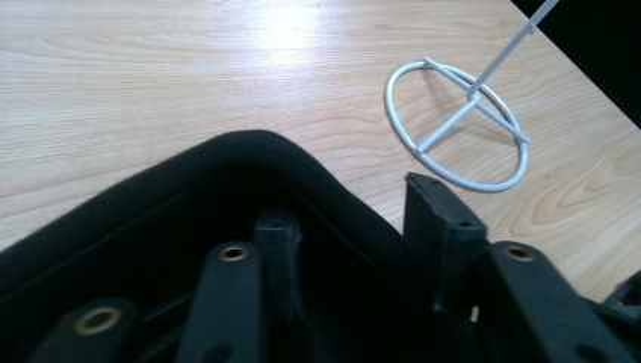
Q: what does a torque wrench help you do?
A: tighten bolts to a set torque
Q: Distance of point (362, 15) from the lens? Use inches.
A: 12.5 inches
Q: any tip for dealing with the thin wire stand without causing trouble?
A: steady its base, don't knock it over
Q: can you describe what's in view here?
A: there's a light wood-grain surface with a white wire stand on it, which has a round base with crossed bars and a post going up out of frame. in the foreground, a black fabric item with a curved, ribbed-looking edge sits between dark gripper parts. light is reflecting off the surface near the top.
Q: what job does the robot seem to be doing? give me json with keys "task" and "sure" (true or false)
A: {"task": "handling a black fabric item, maybe to hang it on the white wire stand", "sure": false}
